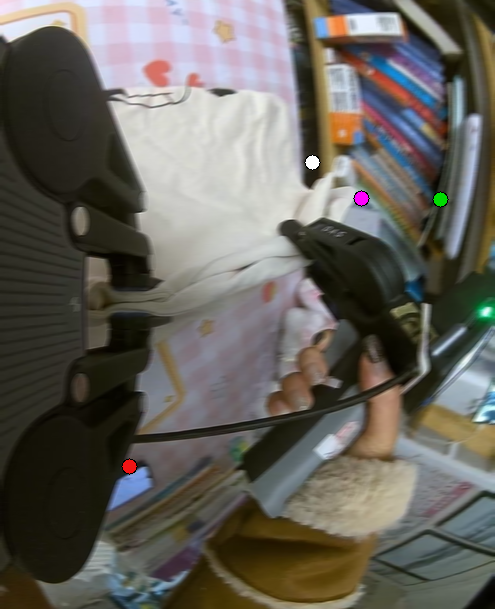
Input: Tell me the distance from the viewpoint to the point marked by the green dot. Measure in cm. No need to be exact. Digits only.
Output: 33
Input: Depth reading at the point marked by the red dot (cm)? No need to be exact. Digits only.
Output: 34
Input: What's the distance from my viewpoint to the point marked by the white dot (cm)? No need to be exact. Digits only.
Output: 44
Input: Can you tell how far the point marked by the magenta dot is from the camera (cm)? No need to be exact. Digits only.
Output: 46
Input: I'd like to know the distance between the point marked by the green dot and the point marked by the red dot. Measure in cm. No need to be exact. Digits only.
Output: 61
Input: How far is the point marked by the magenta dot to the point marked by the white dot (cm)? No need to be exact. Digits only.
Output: 11
